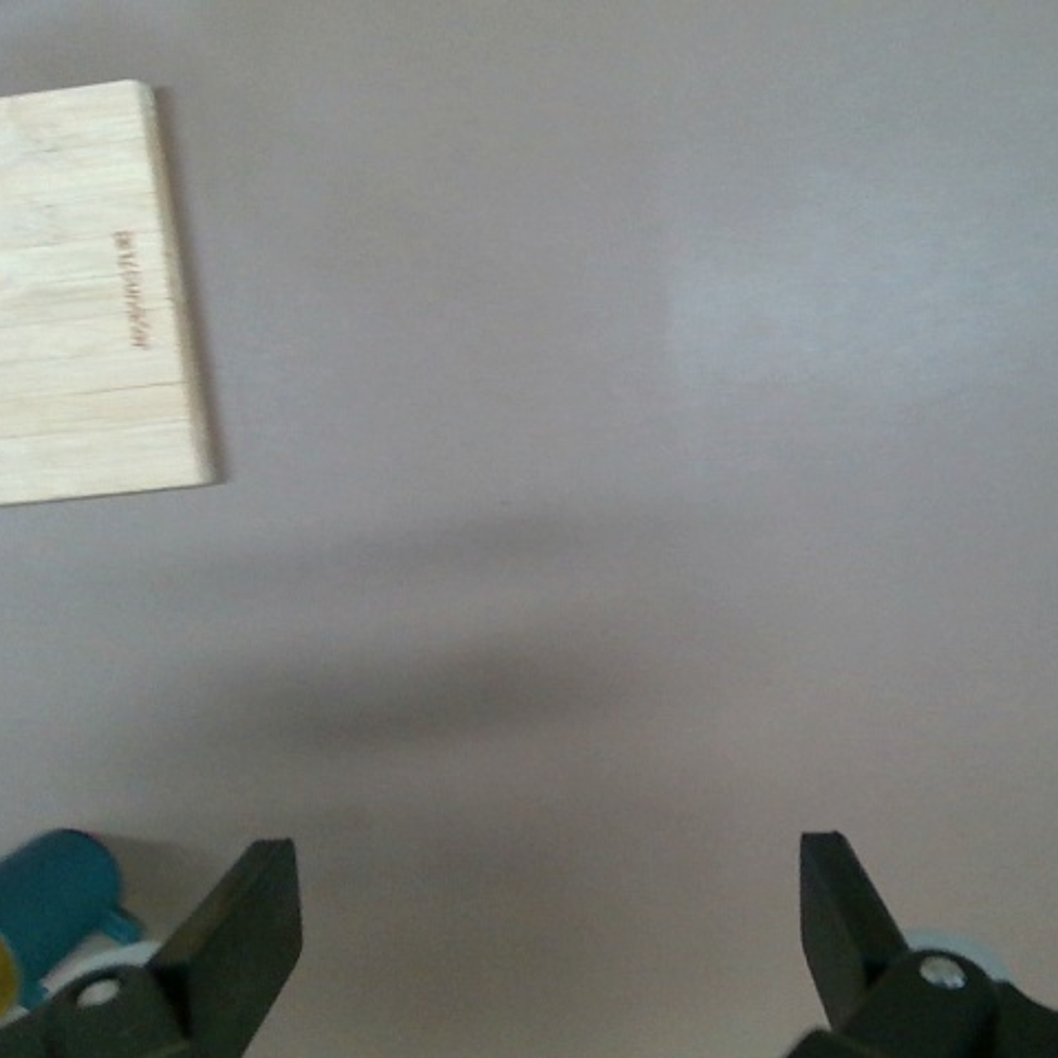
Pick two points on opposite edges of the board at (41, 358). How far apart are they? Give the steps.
Physical span ~ 23.9 cm
Edge pixels: (12, 98), (57, 499)
Span in pixels = sqrt((57 - 12)**2 + (499 - 98)**2) = 404 px
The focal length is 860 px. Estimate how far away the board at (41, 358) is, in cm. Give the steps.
Depth = focal length * physical span / span in pixels = 860 * 23.9 / 404 = 50.9 cm
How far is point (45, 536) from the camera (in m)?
0.56
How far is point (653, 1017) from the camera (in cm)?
57.5
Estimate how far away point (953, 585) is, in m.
0.52
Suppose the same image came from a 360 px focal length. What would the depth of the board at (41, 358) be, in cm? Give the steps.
Depth = focal length * physical span / span in pixels = 360 * 23.9 / 404 = 21.3 cm
